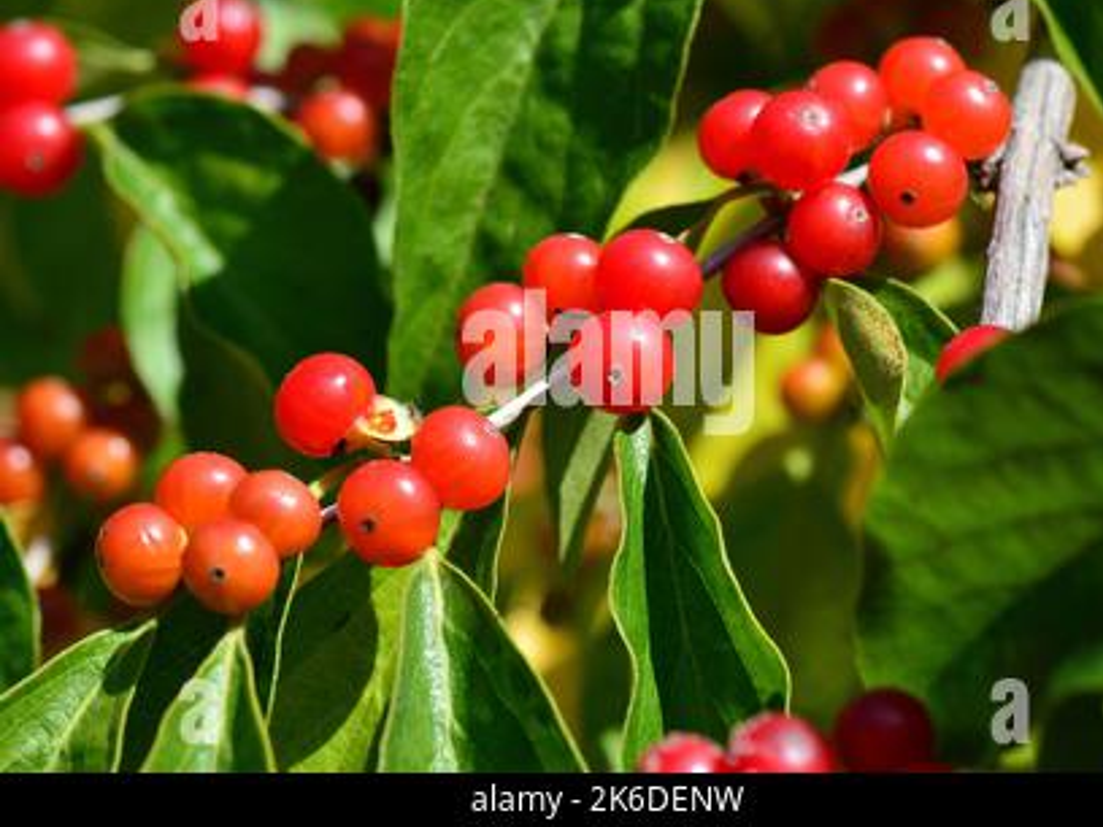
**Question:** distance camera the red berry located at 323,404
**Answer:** Close to 0.207 m.

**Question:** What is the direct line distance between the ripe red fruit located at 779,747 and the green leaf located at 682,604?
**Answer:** Just about 0.023 m.

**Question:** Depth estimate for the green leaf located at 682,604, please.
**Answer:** It's 0.204 m away.

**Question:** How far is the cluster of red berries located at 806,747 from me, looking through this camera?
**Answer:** The camera is 0.183 m from the cluster of red berries located at 806,747.

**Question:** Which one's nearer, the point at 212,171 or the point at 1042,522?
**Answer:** The point at 1042,522 is nearer.

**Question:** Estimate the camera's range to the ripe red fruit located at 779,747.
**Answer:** The camera is 0.183 m from the ripe red fruit located at 779,747.

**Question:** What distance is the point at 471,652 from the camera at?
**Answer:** It's roughly 0.198 m from the lens.

